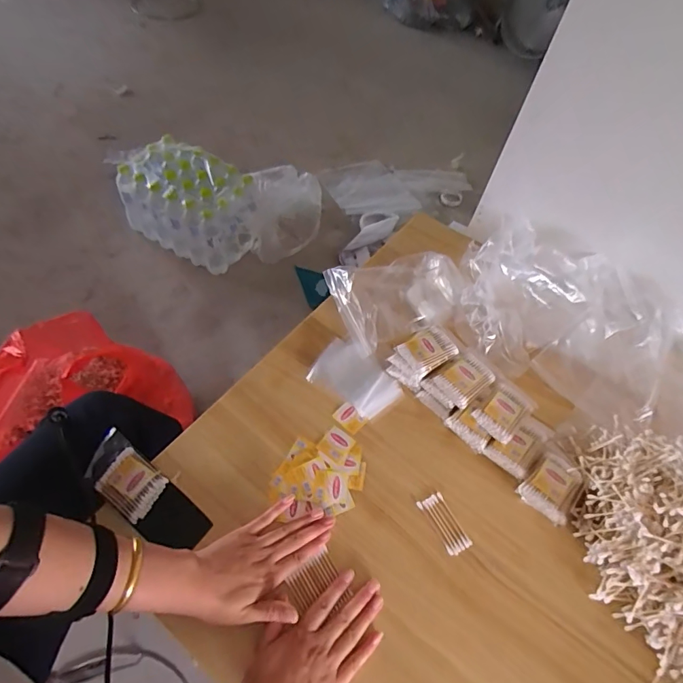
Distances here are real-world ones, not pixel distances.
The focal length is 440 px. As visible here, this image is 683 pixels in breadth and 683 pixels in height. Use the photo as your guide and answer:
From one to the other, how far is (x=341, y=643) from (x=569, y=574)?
28.7 cm

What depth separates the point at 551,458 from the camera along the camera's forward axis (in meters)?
0.59

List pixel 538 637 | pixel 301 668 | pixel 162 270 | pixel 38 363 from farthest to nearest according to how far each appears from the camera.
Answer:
pixel 162 270, pixel 38 363, pixel 538 637, pixel 301 668

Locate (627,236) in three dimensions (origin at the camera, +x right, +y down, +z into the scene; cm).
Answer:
(46.9, -17.2, 71.9)

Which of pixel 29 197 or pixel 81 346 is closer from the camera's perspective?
pixel 81 346

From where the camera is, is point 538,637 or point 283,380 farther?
point 283,380

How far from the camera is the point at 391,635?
49.3 centimetres

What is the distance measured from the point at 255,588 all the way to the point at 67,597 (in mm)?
184

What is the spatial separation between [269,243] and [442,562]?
1.20 m

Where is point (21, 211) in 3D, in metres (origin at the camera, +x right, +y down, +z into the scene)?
(-1.068, -0.434, 1.489)

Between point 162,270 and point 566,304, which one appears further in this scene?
point 162,270

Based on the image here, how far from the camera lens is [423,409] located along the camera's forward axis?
646 mm

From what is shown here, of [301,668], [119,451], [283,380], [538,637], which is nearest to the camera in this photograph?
[301,668]

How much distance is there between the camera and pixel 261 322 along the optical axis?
4.459 feet

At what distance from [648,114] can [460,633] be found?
730mm

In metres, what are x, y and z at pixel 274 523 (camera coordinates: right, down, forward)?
(-0.082, 0.222, 0.536)

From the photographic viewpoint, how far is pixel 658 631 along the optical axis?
491mm

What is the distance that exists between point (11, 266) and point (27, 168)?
0.49 meters

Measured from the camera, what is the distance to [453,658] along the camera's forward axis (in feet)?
1.57

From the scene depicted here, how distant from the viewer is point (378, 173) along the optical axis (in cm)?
181.1

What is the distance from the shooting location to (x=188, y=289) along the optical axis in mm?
1420

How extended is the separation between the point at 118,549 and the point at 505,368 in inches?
21.30

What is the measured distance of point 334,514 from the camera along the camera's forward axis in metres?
0.56
